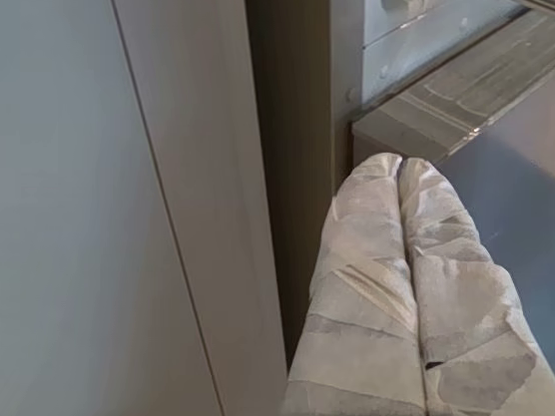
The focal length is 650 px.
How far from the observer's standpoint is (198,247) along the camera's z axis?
0.397 metres

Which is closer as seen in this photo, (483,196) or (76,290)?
(76,290)

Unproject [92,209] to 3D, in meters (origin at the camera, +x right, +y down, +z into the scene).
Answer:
(-0.089, 0.001, 0.325)

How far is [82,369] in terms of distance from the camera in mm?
381

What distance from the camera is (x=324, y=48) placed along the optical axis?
0.359m

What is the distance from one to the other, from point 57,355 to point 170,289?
0.072 meters

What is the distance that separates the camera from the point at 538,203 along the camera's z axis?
532 millimetres

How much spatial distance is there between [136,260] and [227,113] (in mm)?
95

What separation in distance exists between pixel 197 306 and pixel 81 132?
16.7 cm

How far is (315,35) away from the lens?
1.168ft

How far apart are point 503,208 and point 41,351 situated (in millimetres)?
327

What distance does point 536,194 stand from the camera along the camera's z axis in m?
0.516

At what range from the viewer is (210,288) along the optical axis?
0.427 m

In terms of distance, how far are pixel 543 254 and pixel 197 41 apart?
45.4 centimetres

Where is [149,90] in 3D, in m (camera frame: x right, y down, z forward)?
(-0.059, -0.055, 0.311)

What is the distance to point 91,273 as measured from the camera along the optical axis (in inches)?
13.65

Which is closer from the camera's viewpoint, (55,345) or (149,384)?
(55,345)

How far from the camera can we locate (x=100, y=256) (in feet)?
1.132

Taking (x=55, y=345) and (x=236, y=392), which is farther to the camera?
(x=236, y=392)

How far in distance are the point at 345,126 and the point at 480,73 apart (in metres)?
0.101

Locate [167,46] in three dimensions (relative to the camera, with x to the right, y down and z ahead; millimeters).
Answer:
(-50, -74, 305)
